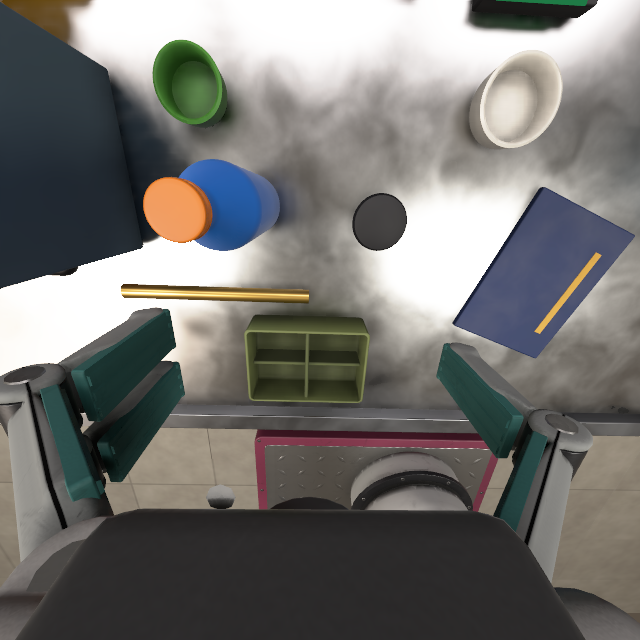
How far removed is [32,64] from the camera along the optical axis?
0.178 m

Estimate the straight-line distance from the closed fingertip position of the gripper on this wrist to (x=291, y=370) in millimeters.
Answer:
233

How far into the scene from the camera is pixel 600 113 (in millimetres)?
259

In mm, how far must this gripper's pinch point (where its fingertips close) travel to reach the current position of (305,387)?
201

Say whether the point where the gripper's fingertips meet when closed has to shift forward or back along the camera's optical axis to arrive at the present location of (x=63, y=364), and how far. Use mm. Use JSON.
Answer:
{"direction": "back", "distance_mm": 51}

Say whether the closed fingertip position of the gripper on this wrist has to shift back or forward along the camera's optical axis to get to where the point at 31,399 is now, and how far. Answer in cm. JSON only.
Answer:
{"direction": "back", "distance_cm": 6.5}

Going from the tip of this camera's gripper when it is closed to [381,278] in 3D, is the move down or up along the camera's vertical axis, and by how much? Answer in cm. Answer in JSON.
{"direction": "up", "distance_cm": 6.3}

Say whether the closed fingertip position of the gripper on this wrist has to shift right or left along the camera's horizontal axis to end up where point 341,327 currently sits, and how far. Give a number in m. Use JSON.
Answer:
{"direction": "right", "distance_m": 0.027}

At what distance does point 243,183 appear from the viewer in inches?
6.72

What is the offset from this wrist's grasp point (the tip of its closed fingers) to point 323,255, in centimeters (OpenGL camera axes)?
(0.8, 8.6, -17.4)

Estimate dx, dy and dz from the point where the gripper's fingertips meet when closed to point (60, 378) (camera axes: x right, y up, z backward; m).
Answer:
(-0.064, 0.002, 0.057)

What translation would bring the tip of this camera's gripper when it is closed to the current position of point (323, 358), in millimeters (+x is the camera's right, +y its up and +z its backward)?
(8, -27, -195)

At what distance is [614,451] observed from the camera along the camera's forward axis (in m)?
1.668

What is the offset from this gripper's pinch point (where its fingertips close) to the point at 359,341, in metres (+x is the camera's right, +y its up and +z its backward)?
(0.052, -0.009, -0.209)

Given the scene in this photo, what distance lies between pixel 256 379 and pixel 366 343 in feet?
0.478

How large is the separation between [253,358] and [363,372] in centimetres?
12.6

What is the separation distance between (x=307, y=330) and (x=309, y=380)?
9.4 centimetres

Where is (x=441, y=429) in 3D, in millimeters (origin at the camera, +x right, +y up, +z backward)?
(161, -145, -378)

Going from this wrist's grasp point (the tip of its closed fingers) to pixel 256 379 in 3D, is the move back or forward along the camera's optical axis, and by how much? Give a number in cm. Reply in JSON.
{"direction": "forward", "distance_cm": 21.9}

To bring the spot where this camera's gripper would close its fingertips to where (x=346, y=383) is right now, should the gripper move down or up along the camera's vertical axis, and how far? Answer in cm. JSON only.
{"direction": "down", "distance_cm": 6.3}
